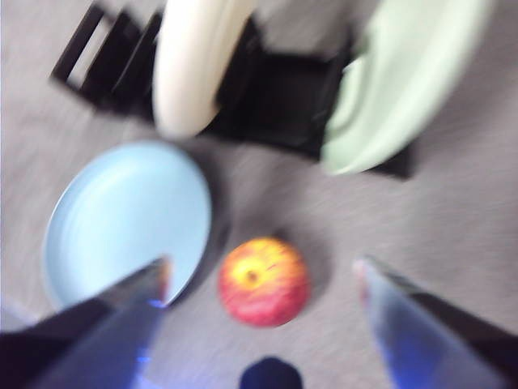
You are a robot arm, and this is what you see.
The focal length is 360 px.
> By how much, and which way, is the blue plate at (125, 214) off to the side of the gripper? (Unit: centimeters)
15.6 to the left
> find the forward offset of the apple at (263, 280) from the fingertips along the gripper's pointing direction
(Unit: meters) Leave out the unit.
0.119
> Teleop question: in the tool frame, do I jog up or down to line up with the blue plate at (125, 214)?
down
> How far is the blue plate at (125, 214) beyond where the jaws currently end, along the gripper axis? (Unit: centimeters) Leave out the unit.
25.9
